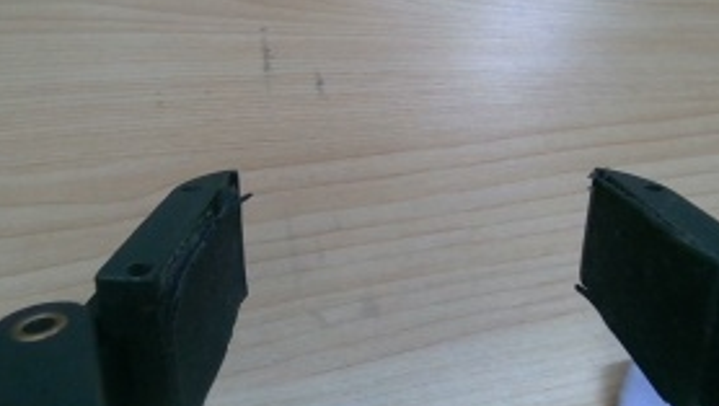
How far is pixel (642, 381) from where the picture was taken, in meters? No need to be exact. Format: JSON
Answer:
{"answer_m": 0.16}
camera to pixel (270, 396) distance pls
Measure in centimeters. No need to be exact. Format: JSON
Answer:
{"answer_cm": 16}
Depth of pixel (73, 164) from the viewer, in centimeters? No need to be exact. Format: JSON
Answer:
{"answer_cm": 19}
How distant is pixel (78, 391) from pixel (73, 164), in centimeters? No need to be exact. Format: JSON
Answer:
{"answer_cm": 16}
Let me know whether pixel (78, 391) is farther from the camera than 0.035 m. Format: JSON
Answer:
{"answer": true}
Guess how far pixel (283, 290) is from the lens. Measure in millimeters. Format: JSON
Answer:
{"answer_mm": 175}
